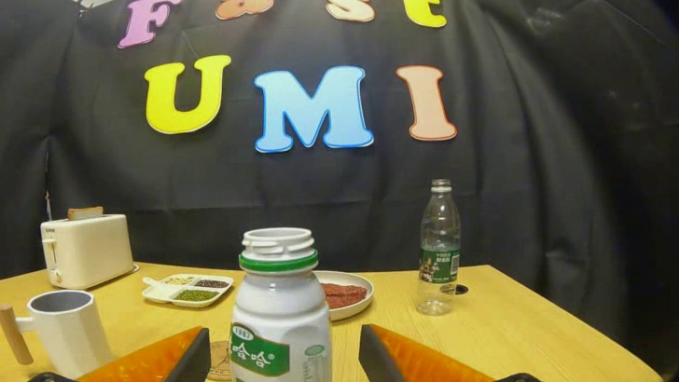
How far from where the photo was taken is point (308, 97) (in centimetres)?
84.5

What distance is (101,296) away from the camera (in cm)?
41.0

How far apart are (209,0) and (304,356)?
1249 millimetres

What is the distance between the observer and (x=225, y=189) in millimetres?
808

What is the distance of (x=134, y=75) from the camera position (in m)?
0.809

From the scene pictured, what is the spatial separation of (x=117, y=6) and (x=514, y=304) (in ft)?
5.687

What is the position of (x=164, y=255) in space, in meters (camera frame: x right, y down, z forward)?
(-0.512, 0.217, 0.778)

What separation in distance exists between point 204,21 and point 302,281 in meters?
1.112

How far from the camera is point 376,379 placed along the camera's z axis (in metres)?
0.110

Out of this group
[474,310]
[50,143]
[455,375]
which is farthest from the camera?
[50,143]

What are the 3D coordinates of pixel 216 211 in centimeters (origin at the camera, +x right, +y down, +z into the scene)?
(-34.0, 6.5, 80.1)

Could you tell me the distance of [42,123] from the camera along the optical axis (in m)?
0.695

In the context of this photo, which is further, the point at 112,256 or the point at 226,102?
the point at 226,102

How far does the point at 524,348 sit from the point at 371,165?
657 millimetres

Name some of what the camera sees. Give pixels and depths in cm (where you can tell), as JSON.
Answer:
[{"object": "white toaster", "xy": [86, 247], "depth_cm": 44.4}, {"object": "wooden table", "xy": [525, 331], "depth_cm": 32.5}, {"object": "brown round coaster", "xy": [219, 361], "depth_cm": 26.4}, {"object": "divided tray", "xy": [187, 290], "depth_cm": 47.6}, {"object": "clear water bottle", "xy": [438, 249]}, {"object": "plate", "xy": [346, 293], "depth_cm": 49.6}]

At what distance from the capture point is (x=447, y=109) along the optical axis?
2.871 ft

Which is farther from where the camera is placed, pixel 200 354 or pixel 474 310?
pixel 474 310

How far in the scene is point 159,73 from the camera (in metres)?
0.817
